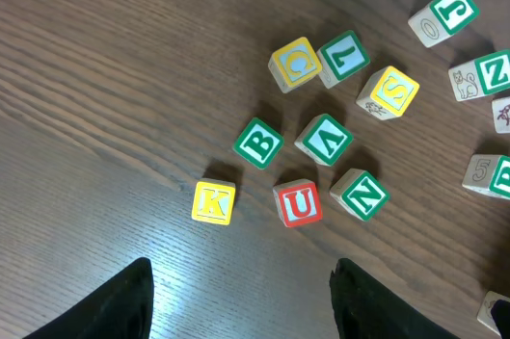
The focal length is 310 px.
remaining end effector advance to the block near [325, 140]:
15.4 cm
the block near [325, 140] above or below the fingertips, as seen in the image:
above
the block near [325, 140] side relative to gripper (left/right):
right
